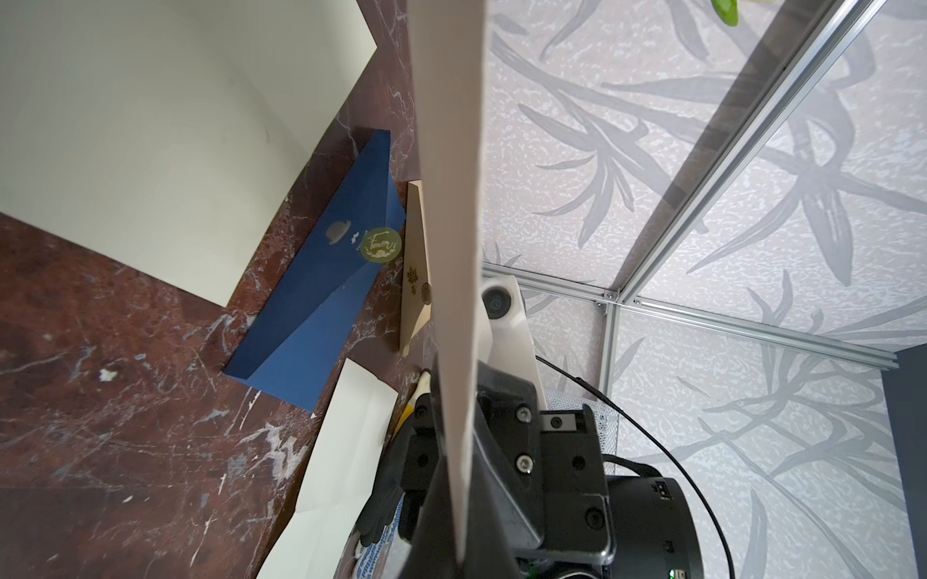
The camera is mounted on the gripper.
Would you disagree or agree with calling it a mistake to say the navy envelope is left of the gripper from the camera's view?
(a) agree (b) disagree

b

Viewing the camera frame through a mirror by mistake, on which side of the gripper would the navy envelope seem to be, left or right?
(a) left (b) right

b

